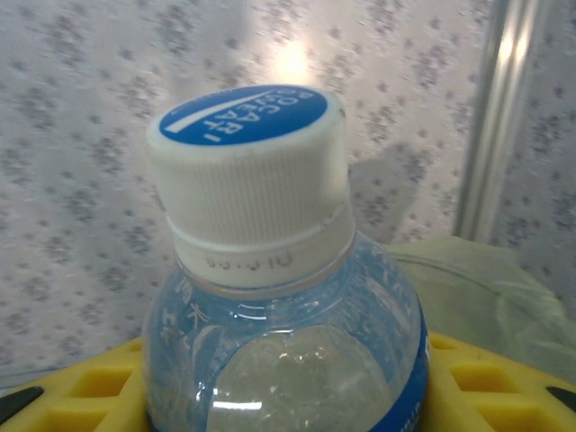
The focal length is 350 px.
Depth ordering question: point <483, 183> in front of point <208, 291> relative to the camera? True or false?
false
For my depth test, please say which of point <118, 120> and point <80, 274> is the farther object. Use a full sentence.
Ranking point <118, 120> and point <80, 274> by depth, the farther comes out as point <80, 274>.
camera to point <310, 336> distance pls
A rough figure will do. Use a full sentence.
The range from the camera to point <310, 336> is 7 centimetres.
